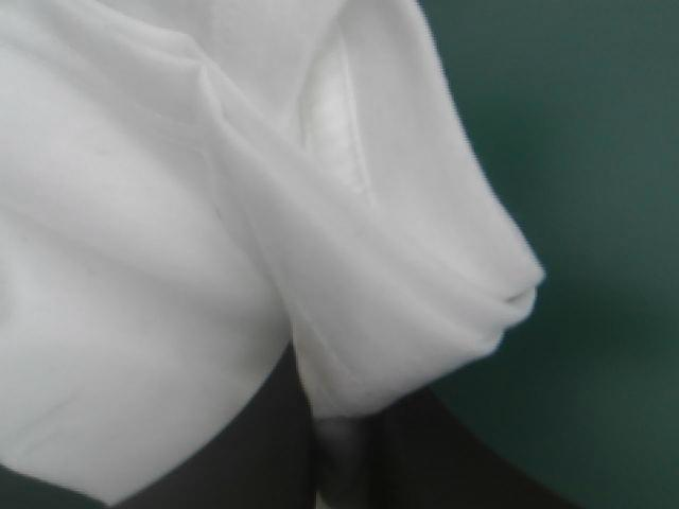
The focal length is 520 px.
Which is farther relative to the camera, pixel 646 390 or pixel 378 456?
pixel 646 390

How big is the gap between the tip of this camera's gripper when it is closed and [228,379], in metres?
0.037

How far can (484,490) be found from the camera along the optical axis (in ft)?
0.207

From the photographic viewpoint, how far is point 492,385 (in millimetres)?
134

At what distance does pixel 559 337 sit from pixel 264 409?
3.08 inches

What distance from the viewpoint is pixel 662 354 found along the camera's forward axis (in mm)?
122

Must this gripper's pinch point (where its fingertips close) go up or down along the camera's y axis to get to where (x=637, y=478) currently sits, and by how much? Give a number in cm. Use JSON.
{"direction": "down", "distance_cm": 2.8}

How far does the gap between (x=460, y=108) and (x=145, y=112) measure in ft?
0.270

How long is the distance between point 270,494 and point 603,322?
9.5cm

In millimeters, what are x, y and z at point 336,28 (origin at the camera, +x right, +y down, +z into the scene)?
(0, -49, 127)

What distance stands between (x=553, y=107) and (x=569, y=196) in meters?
0.021

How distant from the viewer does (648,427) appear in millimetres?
125

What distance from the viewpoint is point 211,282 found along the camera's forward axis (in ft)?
0.445

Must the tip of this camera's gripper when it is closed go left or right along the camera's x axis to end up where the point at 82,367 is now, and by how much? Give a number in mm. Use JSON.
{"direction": "left", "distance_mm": 68}

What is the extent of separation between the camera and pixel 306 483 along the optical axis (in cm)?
7.4

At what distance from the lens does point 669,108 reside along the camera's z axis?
11.3 cm

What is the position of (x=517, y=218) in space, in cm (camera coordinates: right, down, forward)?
(4.2, -0.3, 12.4)

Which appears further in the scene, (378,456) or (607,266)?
(607,266)

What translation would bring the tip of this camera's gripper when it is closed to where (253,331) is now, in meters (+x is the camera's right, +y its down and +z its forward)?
(-0.024, -0.005, 0.016)

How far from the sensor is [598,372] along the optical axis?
12.6 centimetres

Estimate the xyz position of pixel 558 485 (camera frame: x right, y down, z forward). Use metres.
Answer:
(0.055, 0.064, 0.133)

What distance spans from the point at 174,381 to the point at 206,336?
1.4 centimetres

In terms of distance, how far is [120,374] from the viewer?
0.139 meters

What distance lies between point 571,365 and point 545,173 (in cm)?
4.7
